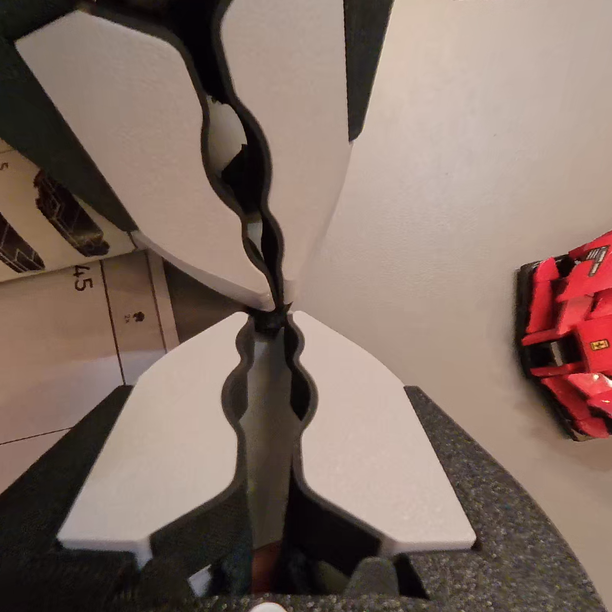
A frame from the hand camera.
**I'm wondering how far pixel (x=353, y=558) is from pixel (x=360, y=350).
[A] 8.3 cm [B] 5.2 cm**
B

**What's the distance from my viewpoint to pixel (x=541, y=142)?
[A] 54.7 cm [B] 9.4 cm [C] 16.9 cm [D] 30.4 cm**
C

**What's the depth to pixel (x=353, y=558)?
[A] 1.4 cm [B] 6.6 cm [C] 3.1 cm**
B

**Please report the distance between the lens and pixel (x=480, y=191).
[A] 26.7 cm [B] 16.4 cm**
B

